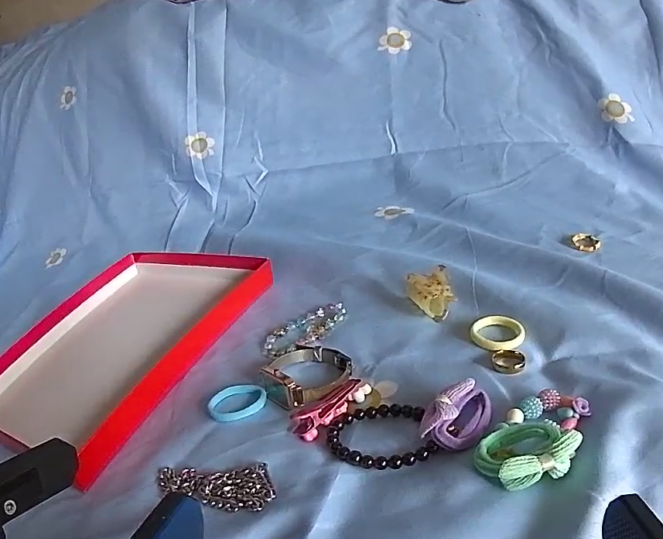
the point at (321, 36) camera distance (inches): 26.2
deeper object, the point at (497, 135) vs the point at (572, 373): point at (497, 135)
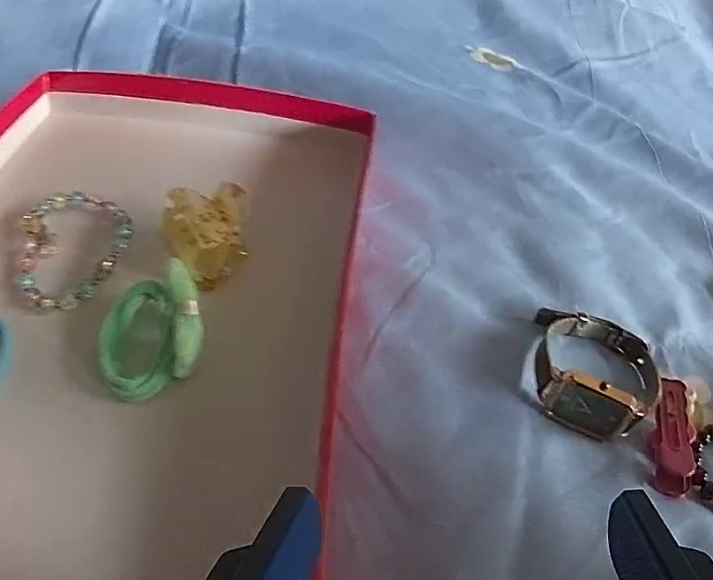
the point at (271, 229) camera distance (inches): 9.7
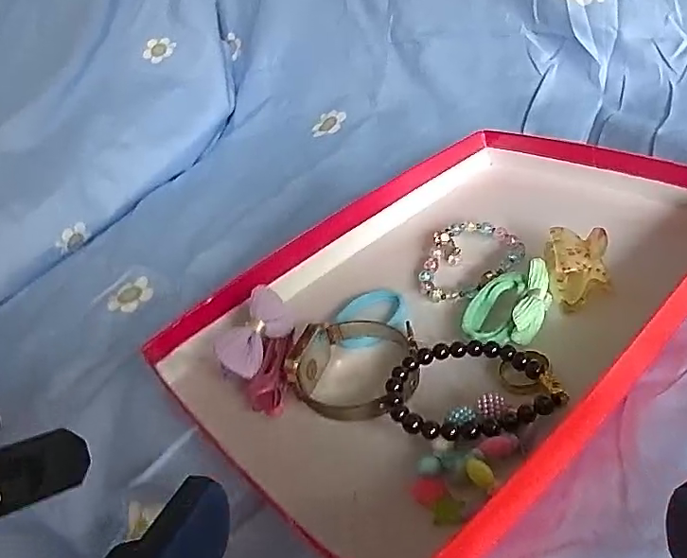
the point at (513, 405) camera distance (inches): 8.8
